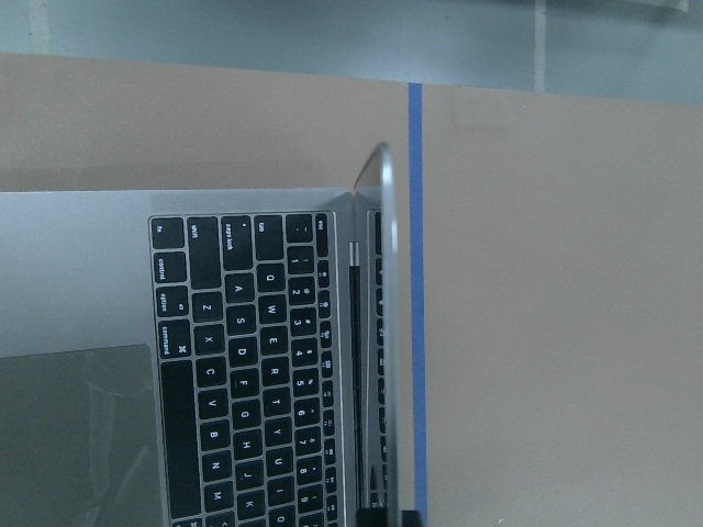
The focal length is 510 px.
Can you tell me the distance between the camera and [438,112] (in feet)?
1.228

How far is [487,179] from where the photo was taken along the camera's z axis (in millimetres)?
392

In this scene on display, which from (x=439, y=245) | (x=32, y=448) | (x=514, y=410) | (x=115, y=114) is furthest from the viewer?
(x=514, y=410)

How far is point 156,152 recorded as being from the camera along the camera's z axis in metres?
0.310

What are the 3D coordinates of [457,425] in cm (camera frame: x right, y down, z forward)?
(8.3, 12.5, 39.9)

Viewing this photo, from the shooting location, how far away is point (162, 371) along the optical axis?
0.279 m

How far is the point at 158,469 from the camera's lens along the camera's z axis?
0.285 metres

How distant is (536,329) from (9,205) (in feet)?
1.217

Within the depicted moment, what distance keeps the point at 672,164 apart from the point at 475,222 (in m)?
0.216

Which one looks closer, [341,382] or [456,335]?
[341,382]

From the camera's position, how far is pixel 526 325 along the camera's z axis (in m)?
0.416

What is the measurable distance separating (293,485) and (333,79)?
264 millimetres

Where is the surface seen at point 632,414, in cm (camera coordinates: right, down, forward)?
(25.6, 13.6, 46.4)

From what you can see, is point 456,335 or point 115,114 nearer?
point 115,114

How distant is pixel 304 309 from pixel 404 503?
19.1 cm

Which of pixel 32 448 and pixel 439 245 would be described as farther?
pixel 439 245

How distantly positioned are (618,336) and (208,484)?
36.2 centimetres

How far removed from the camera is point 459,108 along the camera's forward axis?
380 millimetres

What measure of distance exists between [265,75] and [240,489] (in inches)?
10.10

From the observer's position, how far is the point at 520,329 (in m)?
0.413

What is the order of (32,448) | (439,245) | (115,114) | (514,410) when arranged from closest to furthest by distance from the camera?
(32,448)
(115,114)
(439,245)
(514,410)

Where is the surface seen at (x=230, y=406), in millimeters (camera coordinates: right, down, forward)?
(-70, 81, 293)

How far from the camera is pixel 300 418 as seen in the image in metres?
0.307
